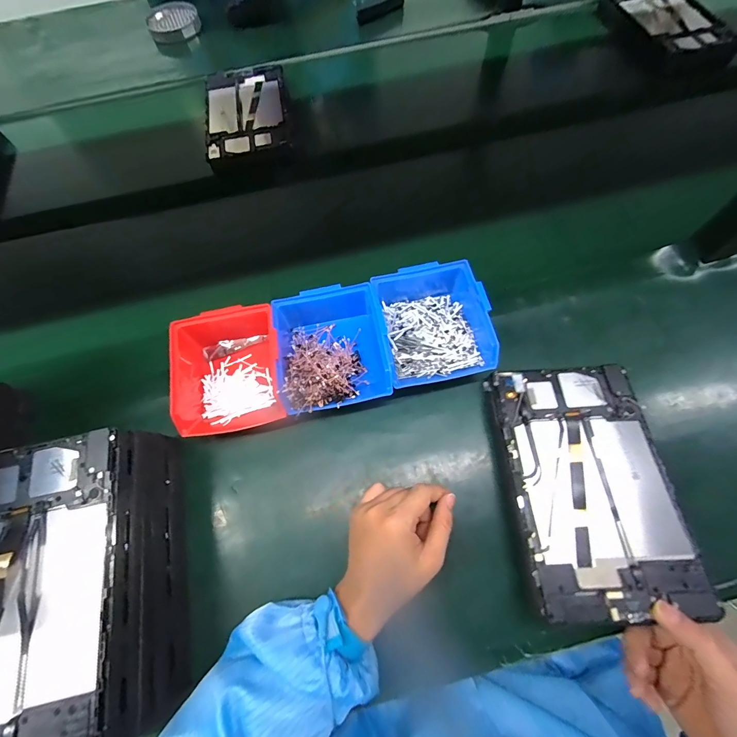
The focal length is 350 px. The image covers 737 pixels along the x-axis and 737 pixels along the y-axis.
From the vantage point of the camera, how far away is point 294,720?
0.912 feet

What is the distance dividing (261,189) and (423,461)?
0.52 metres

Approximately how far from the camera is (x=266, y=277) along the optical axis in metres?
0.65

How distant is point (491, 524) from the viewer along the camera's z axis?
14.85 inches

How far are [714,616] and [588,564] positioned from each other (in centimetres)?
9.9

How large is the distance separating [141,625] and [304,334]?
0.33 meters

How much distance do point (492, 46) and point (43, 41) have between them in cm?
108.9

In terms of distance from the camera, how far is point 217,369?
1.463ft

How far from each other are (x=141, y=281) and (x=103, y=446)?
0.36m

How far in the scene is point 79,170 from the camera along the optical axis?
693mm

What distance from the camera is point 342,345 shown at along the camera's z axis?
44.6 centimetres

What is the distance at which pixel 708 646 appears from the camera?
272 mm

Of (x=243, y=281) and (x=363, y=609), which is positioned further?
(x=243, y=281)

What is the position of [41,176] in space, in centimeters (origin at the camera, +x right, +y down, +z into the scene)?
(-62.5, -36.8, 66.7)

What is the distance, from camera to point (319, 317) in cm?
46.7

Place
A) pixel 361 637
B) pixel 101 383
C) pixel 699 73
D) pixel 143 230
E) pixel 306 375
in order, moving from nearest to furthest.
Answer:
pixel 361 637
pixel 306 375
pixel 101 383
pixel 143 230
pixel 699 73

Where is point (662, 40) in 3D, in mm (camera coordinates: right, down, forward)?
(589, -656, 699)

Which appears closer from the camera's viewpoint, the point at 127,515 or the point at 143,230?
the point at 127,515

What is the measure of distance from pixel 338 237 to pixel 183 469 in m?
0.45

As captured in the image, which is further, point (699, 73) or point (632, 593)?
point (699, 73)

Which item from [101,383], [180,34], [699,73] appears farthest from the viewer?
[180,34]

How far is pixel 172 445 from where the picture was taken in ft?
1.31

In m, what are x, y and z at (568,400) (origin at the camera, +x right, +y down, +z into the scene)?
(0.227, 0.036, 0.395)
